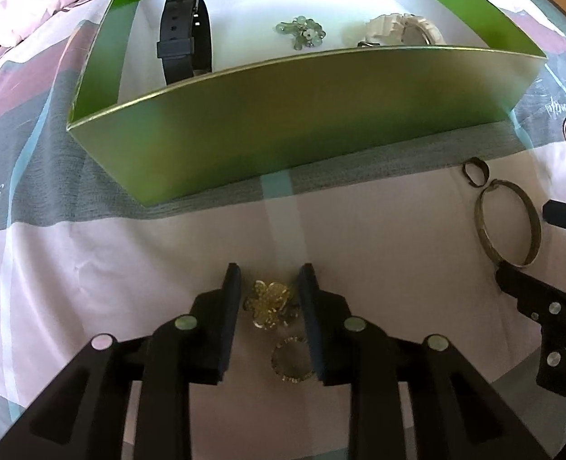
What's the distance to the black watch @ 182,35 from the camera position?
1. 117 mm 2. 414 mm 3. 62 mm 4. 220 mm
1.
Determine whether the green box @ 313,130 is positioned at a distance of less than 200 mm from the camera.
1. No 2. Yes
2.
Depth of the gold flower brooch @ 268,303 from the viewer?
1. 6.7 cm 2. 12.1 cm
2.
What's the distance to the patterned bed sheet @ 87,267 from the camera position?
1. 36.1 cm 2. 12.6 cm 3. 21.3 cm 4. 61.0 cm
2.
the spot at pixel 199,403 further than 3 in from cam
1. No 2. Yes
2.
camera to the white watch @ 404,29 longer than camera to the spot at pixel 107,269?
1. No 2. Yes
2.
